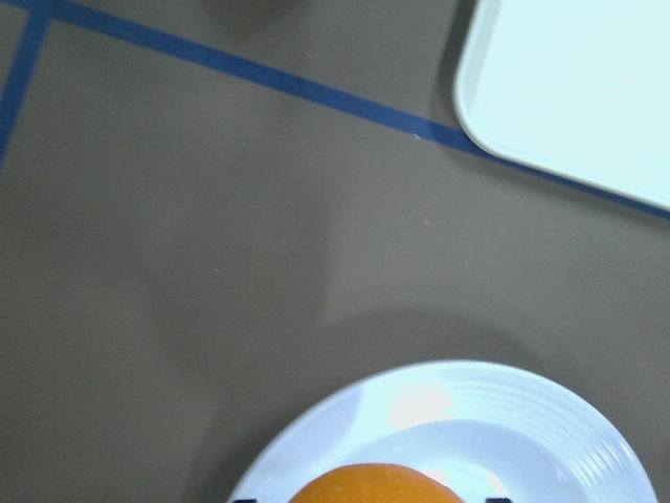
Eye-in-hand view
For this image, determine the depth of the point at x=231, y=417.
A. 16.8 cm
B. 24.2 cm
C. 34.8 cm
B
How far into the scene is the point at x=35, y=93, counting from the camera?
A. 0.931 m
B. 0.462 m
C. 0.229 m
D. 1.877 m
C
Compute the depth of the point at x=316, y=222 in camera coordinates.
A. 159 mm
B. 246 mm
B
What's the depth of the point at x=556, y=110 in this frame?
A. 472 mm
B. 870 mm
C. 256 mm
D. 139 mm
C
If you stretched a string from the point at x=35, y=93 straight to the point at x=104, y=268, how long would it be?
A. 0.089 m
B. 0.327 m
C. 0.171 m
A
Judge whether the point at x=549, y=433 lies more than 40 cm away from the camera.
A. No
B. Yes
A
